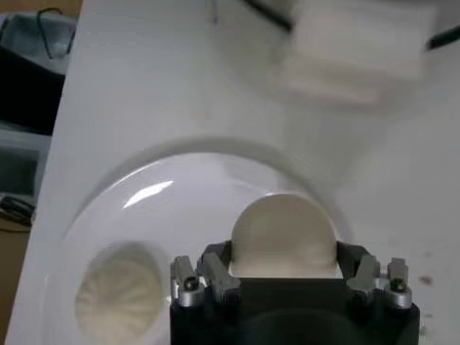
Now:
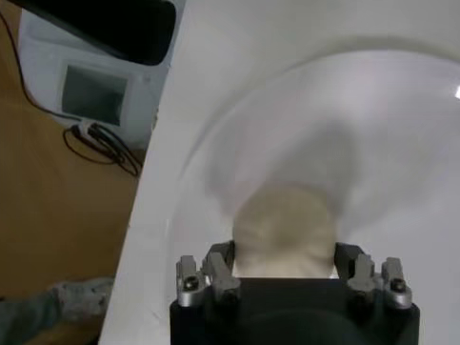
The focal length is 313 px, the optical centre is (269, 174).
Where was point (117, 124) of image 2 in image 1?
[31, 194]
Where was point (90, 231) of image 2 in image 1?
[9, 304]
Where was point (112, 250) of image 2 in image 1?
hidden
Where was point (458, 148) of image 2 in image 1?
hidden
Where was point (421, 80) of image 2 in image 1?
[222, 169]
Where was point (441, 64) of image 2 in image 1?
[232, 158]
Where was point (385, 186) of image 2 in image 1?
[212, 243]
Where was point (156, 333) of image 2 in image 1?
out of view
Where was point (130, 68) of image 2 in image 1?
[42, 140]
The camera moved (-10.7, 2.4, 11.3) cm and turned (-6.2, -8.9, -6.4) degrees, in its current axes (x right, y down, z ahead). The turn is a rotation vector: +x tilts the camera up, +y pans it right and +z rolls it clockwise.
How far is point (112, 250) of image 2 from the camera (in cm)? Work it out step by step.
In image 1: hidden, so can't triangulate
Estimated depth ≈ 102.7 cm
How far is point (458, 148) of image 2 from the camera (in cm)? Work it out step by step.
In image 1: hidden, so can't triangulate
Estimated depth ≈ 23.8 cm
